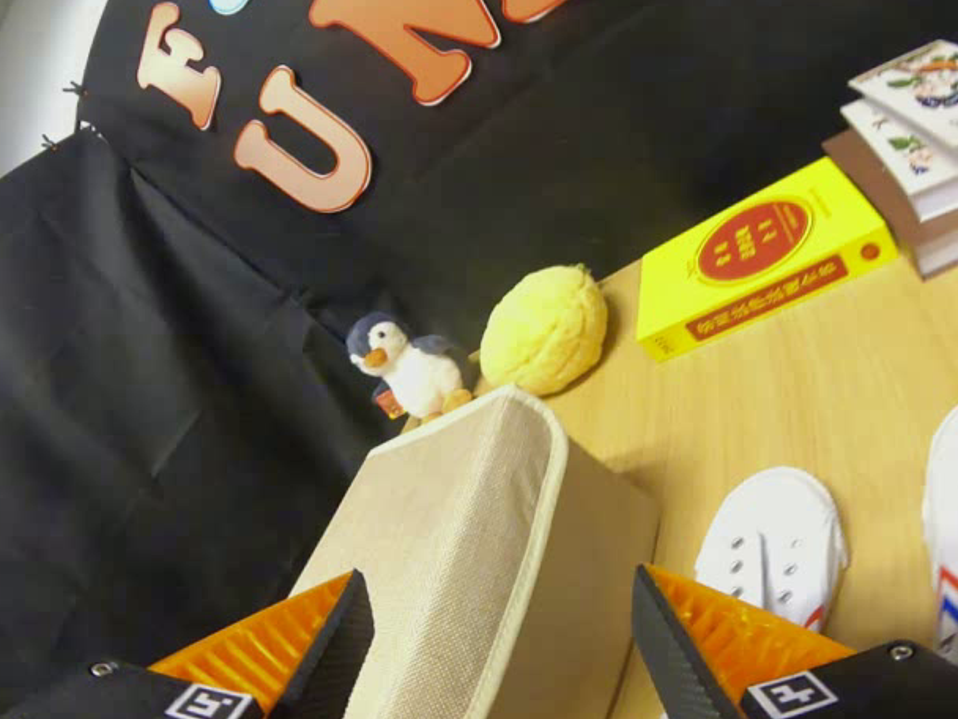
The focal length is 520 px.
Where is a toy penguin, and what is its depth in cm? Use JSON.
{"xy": [419, 365], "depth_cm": 76.2}
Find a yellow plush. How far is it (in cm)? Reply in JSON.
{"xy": [545, 325], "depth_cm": 55.8}
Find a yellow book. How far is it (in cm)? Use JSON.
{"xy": [798, 238], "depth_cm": 40.2}
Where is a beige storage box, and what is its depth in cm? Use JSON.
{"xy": [497, 533], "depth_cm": 24.9}
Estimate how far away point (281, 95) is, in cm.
72.7
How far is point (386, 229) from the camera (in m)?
0.912
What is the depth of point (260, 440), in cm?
105.7
